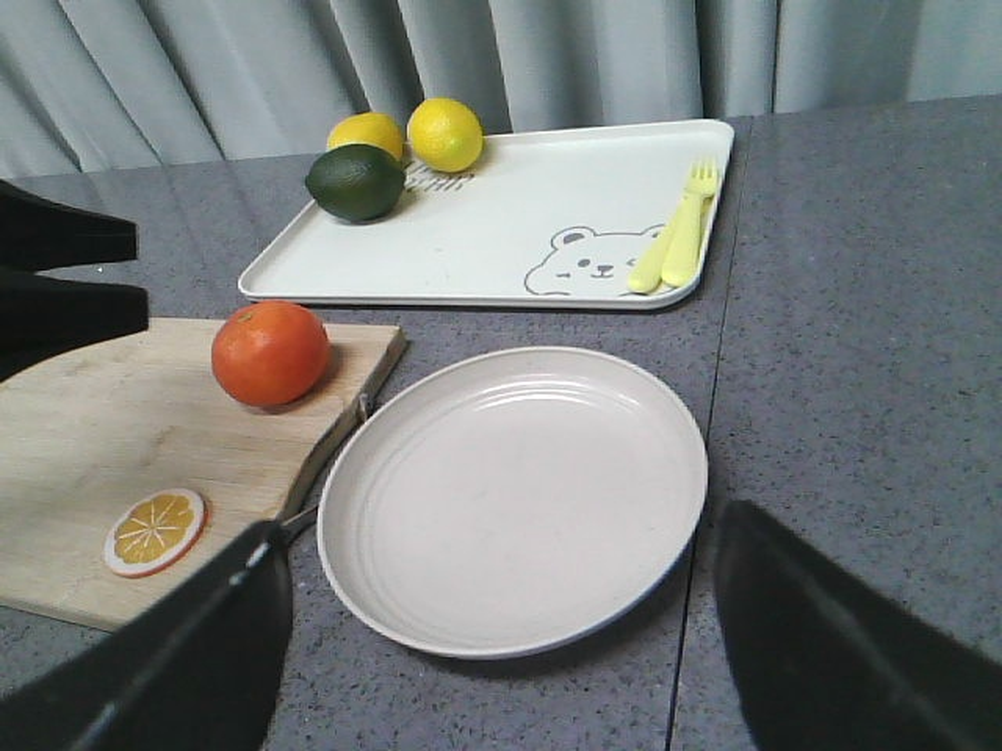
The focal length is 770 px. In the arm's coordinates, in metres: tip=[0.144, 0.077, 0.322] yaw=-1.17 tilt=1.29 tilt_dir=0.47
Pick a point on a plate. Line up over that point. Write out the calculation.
Plate: pixel (517, 496)
Spot straight below the gripper: below the image
Offset right in the image ≈ -0.049 m
Offset up in the image ≈ 0.203 m
Image right, in the arm's axes = (cos(yaw), sin(yaw)) = (cos(-1.17), sin(-1.17)) = (0.390, -0.921)
Image up, in the arm's axes = (-sin(yaw), cos(yaw)) = (0.921, 0.390)
Move = offset right × image right + offset up × image up = -0.049 × (0.390, -0.921) + 0.203 × (0.921, 0.390) = (0.168, 0.124) m
New position = tip + move = (0.144, 0.077) + (0.168, 0.124) = (0.312, 0.201) m
Length of the move = √(0.168² + 0.124²) = 0.209 m
Lined up before moving (within 0.02 m)? 0.209 ≥ 0.02, so no
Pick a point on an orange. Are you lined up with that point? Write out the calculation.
Orange: pixel (273, 344)
Spot straight below the gripper: below the image
Offset right in the image ≈ -0.179 m
Offset up in the image ≈ 0.297 m
Image right, in the arm's axes = (cos(yaw), sin(yaw)) = (cos(-1.17), sin(-1.17)) = (0.390, -0.921)
Image up, in the arm's axes = (-sin(yaw), cos(yaw)) = (0.921, 0.390)
Move = offset right × image right + offset up × image up = -0.179 × (0.390, -0.921) + 0.297 × (0.921, 0.390) = (0.204, 0.281) m
New position = tip + move = (0.144, 0.077) + (0.204, 0.281) = (0.348, 0.358) m
Length of the move = √(0.204² + 0.281²) = 0.347 m
Lined up (within 0.02 m)? 0.347 ≥ 0.02, so no
